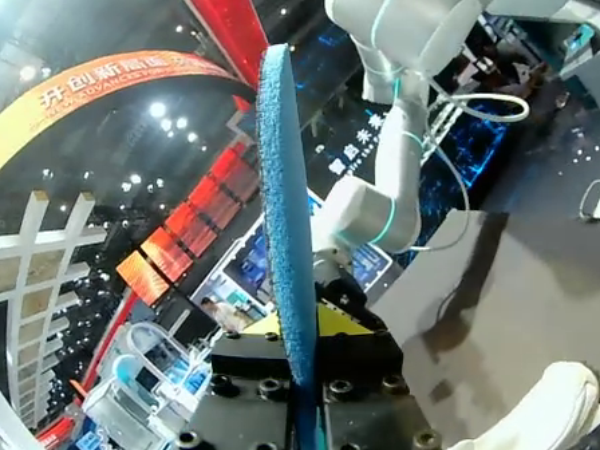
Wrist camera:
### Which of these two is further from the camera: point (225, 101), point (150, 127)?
Point (225, 101)

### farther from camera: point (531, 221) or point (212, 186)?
Point (212, 186)

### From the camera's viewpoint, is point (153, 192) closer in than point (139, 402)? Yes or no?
No

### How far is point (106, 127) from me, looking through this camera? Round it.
About 3.9m

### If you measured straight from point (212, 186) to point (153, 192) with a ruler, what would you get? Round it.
About 1.5m

